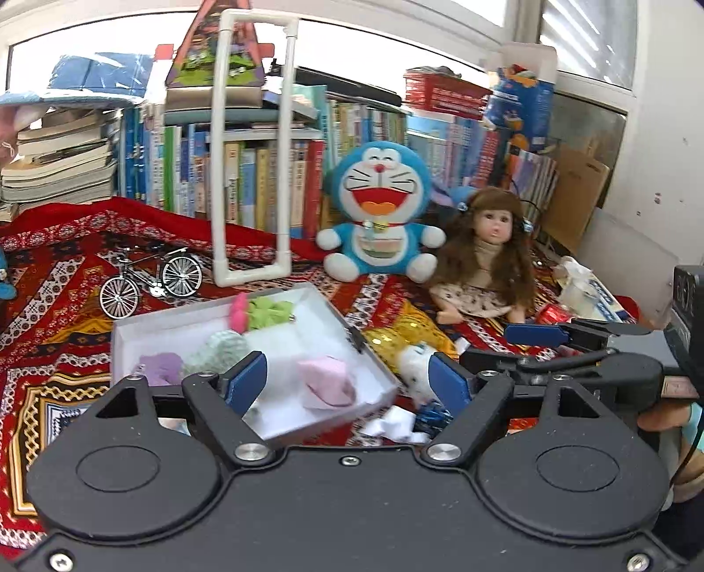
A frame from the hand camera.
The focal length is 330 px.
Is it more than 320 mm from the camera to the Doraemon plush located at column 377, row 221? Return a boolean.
True

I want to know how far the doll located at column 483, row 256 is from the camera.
531 mm.

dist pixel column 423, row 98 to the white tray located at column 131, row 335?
734 mm.

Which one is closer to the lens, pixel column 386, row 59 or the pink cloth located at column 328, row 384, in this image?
The pink cloth located at column 328, row 384.

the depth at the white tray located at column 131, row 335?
364 mm.

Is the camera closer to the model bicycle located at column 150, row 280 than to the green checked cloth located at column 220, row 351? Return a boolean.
False

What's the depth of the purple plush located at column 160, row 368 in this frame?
303 mm.

